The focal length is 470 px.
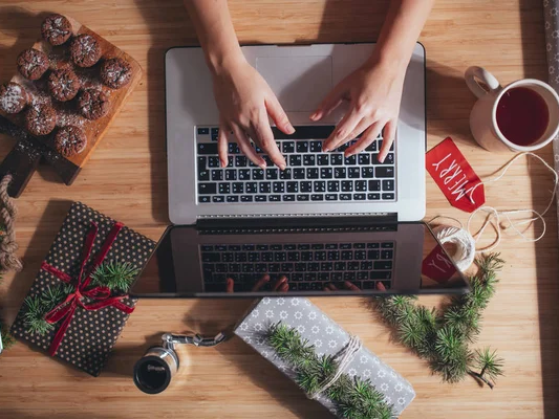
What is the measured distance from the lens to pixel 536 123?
825mm

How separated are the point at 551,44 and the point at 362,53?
1.17ft

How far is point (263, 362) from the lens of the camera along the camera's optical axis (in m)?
0.95

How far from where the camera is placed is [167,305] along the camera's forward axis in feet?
3.13

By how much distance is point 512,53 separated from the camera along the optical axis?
2.97ft

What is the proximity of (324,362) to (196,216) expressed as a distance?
0.37 metres

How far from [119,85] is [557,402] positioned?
1.07 metres

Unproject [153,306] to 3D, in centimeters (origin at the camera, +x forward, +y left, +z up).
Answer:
(95, 25, -20)

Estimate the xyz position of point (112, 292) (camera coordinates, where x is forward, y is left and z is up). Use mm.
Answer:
(933, 329, -165)

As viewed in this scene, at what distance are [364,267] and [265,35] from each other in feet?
1.64

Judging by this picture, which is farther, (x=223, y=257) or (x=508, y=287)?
(x=508, y=287)

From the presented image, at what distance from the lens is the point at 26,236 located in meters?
0.97

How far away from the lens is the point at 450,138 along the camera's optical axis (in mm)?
915

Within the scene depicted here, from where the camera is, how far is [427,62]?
3.00ft

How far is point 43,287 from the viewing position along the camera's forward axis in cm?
94

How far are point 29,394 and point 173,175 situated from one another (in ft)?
1.80

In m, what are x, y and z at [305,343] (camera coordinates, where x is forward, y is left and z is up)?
(0.89, -0.05, -0.25)

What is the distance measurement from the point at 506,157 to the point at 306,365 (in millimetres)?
560

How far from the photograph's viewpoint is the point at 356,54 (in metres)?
0.88

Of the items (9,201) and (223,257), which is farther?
(9,201)

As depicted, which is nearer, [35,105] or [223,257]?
[223,257]
